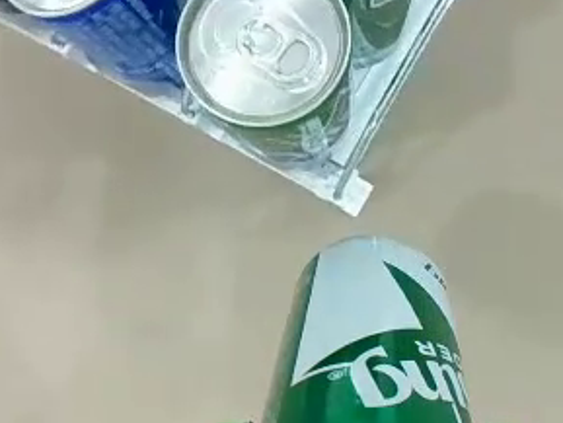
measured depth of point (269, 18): 8.0 in
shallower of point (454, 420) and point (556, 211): point (454, 420)
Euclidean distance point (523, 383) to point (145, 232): 8.1 in
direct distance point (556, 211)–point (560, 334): 2.4 in
